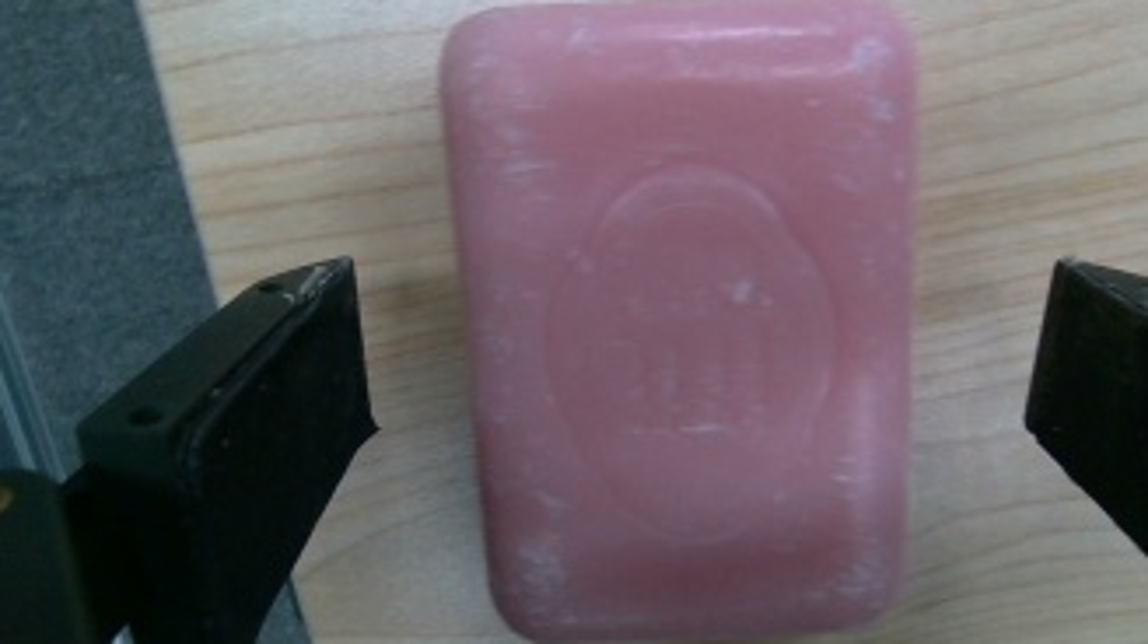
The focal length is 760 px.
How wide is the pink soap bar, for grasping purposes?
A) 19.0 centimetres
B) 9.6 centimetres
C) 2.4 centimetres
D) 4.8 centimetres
D)
